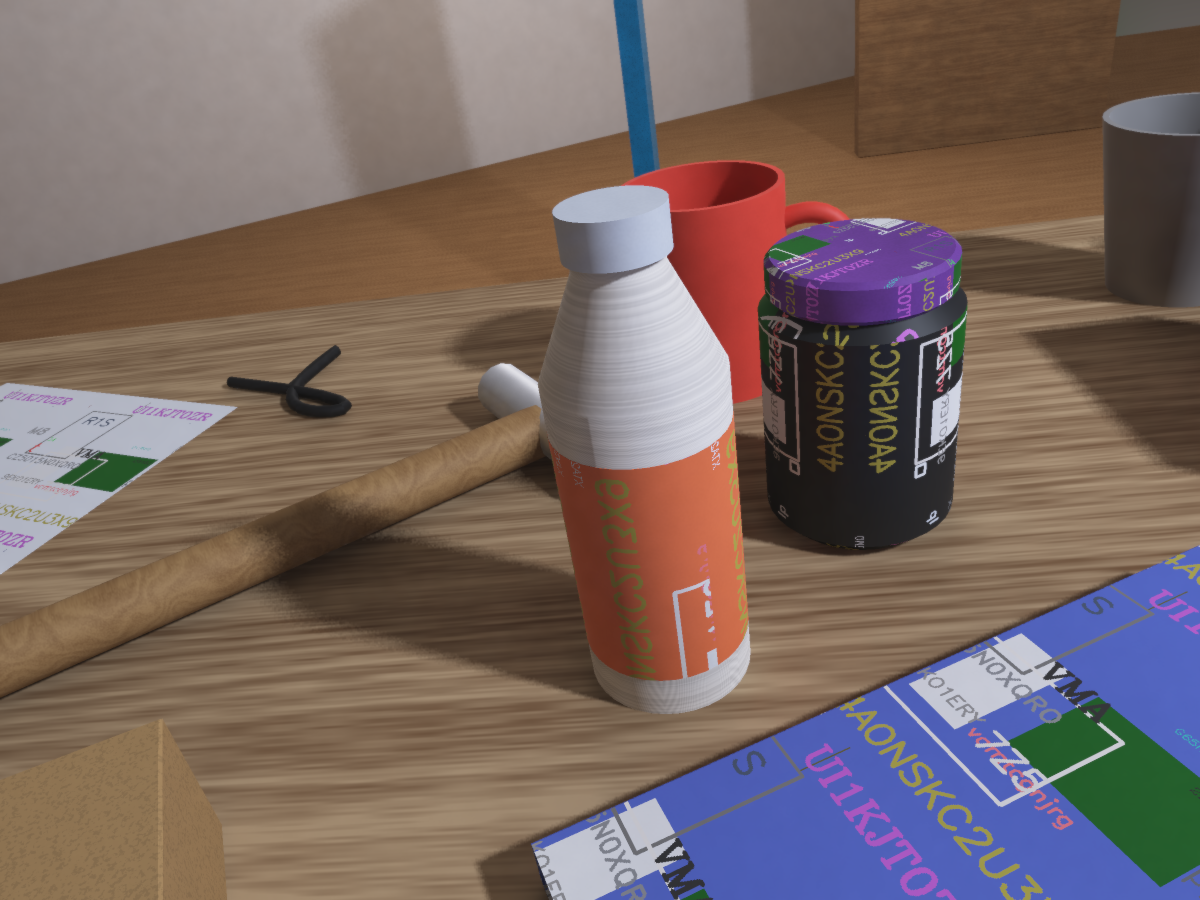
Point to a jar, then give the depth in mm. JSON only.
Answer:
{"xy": [862, 379], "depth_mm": 301}

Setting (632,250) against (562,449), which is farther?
(562,449)

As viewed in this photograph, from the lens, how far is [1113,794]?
0.738ft

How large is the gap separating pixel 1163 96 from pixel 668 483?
0.423 metres

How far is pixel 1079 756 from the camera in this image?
0.236m

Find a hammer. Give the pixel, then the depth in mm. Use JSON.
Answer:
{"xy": [277, 539], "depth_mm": 370}

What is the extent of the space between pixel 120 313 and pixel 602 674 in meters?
3.018

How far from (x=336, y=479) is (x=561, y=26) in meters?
3.742

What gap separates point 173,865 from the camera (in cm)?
21.8

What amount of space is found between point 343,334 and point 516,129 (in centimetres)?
349.7

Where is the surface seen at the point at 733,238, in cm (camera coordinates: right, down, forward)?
(6.1, -9.6, 41.1)

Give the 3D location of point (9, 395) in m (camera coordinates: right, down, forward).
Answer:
(-0.389, -0.036, 0.597)

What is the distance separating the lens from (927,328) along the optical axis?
29.5 centimetres

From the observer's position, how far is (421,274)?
9.098 ft

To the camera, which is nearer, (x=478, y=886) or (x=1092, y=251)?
(x=478, y=886)

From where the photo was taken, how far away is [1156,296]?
47.6 cm

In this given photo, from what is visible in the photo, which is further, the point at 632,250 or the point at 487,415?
the point at 487,415

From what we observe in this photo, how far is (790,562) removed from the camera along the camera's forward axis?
344 millimetres

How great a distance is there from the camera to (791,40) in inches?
164.55
